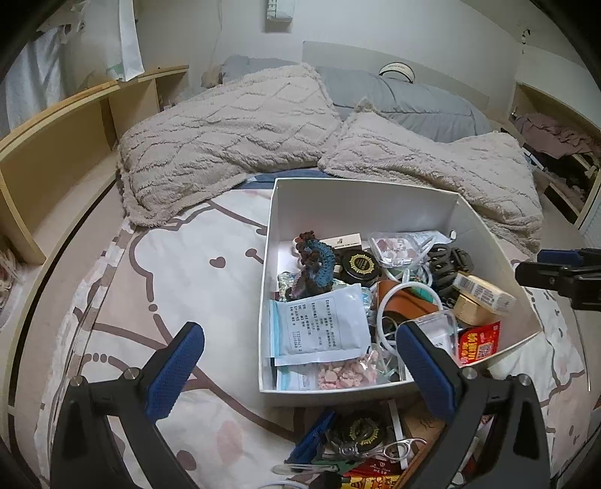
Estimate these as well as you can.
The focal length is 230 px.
The spot at pixel (320,372) lies at roughly 19.9cm from the camera.
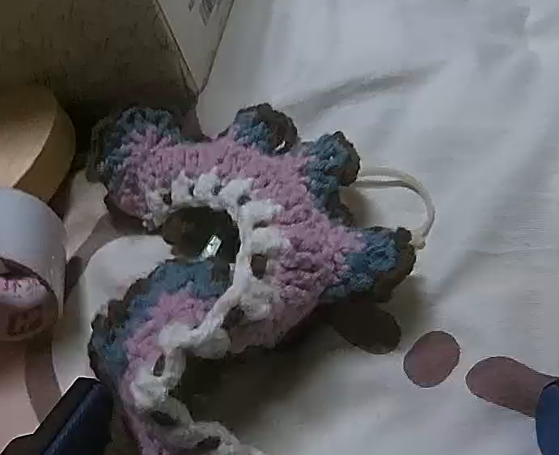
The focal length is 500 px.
The spot at pixel (471,25) lies at roughly 16.9cm from the camera.
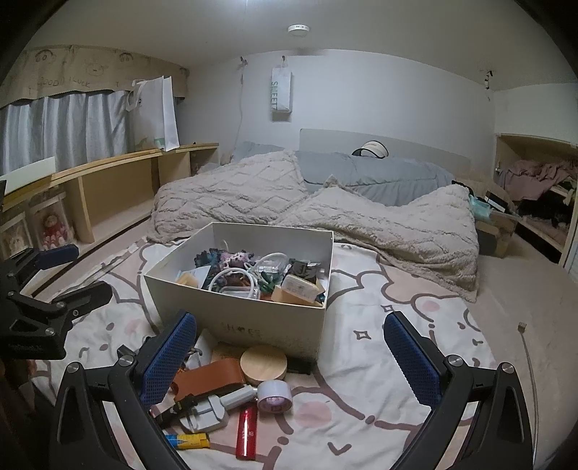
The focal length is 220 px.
The spot at pixel (280,304) lies at roughly 27.6cm from the camera.
